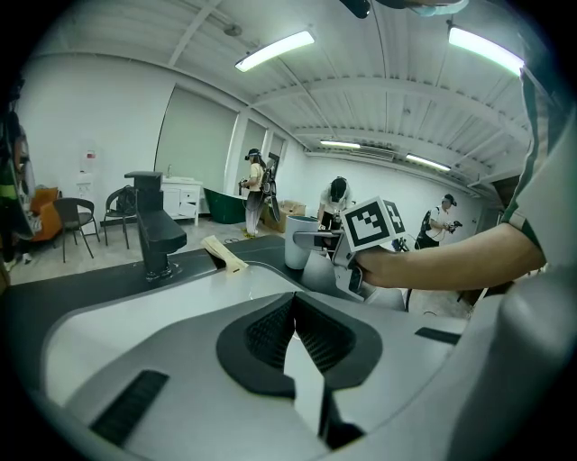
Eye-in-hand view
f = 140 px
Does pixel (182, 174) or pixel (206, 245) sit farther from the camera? Pixel (182, 174)
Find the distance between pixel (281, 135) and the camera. 3.76m
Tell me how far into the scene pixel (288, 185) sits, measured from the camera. 4.92m
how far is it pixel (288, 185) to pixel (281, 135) 1.78m
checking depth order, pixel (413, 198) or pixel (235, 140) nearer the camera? Pixel (235, 140)
